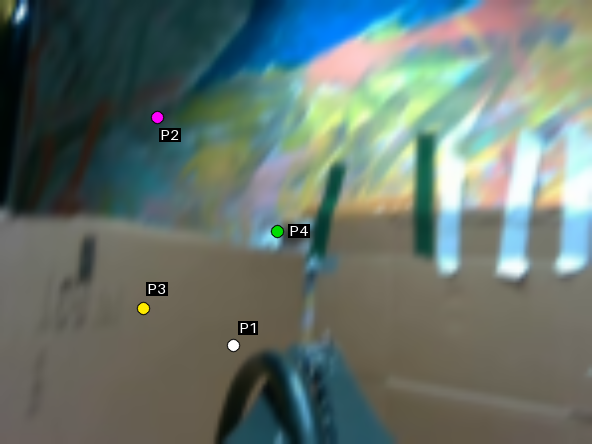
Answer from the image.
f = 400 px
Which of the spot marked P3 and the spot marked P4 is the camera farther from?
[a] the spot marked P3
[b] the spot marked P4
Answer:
b
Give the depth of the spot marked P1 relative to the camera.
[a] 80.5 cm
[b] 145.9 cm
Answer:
a
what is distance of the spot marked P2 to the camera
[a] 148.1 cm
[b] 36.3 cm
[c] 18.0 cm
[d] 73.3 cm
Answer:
a
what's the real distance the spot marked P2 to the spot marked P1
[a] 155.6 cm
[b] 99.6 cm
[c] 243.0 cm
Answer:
b
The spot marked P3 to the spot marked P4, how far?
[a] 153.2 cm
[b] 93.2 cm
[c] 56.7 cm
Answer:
c
